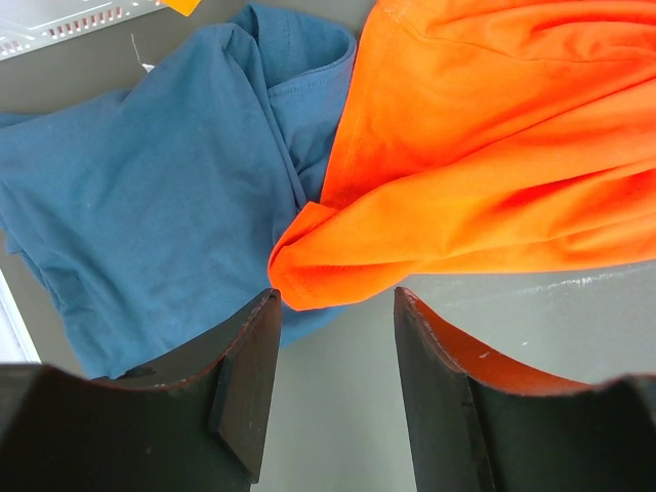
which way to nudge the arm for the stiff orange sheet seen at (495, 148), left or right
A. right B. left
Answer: A. right
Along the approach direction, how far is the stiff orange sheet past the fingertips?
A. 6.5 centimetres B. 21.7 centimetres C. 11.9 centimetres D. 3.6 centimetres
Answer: C. 11.9 centimetres
